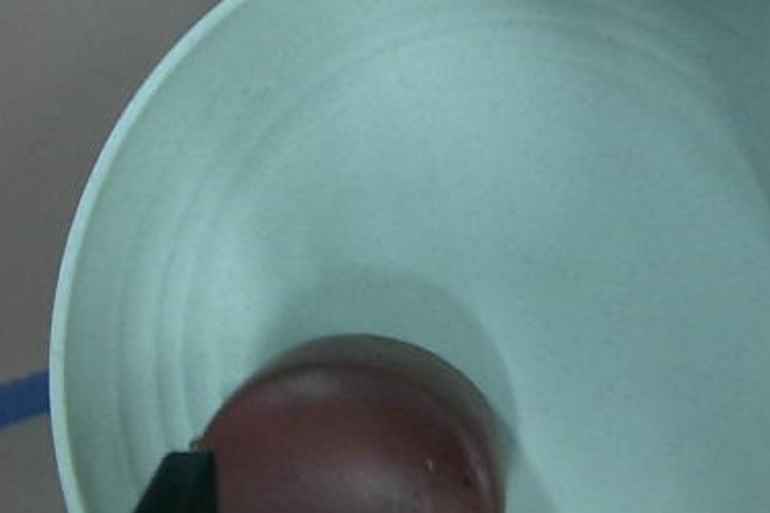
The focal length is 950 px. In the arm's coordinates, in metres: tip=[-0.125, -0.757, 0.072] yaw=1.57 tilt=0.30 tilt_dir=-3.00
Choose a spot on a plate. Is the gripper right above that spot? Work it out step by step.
Plate: pixel (544, 143)
Spot straight below the gripper: (491, 443)
Error right in the image: about 0.015 m
Error up in the image: about 0.067 m
Image right, in the arm's axes = (cos(yaw), sin(yaw)) = (cos(1.57), sin(1.57)) = (0.001, 1.000)
Image up, in the arm's axes = (-sin(yaw), cos(yaw)) = (-1.000, 0.001)
Move = error right * image right + error up * image up = 0.015 * (0.001, 1.000) + 0.067 * (-1.000, 0.001) = (-0.067, 0.015) m
Target = tip + move = (-0.125, -0.757) + (-0.067, 0.015) = (-0.192, -0.742) m
Length of the move = sqrt((-0.067)^2 + 0.015^2) = 0.069 m
Lined up (within 0.02 m)? 0.069 >= 0.02, so no
